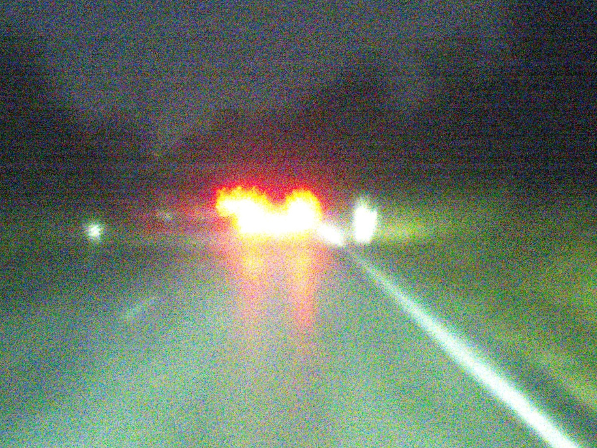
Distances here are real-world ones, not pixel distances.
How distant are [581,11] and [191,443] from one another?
93.3 ft

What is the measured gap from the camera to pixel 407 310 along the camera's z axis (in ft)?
60.0

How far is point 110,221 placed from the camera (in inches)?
1908

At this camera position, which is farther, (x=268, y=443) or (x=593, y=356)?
(x=593, y=356)

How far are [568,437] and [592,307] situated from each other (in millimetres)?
11452

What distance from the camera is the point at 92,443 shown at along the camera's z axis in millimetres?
8496

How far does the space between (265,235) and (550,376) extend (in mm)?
24767

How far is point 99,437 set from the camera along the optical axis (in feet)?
29.0

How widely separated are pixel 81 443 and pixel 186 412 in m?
1.48

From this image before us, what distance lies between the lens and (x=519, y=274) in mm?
26823

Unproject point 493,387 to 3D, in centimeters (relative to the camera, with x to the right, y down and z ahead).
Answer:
(151, 126, 1079)

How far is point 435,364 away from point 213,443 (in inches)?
156

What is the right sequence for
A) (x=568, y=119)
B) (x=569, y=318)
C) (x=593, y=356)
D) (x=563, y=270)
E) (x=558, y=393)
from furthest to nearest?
(x=568, y=119) > (x=563, y=270) > (x=569, y=318) > (x=593, y=356) > (x=558, y=393)

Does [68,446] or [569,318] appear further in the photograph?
[569,318]

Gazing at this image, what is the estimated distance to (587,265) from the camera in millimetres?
25731

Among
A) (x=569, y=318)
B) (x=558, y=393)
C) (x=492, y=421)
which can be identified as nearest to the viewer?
(x=492, y=421)

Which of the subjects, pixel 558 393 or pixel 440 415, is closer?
pixel 440 415

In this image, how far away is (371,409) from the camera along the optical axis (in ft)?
32.7

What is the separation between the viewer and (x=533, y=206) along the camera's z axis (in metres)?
41.0

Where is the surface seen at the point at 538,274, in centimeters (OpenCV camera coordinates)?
(460, 96, 2658)

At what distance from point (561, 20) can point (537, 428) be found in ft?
86.5

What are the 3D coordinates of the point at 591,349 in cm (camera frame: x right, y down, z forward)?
(296, 126, 1404)

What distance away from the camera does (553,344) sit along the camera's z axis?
1383cm
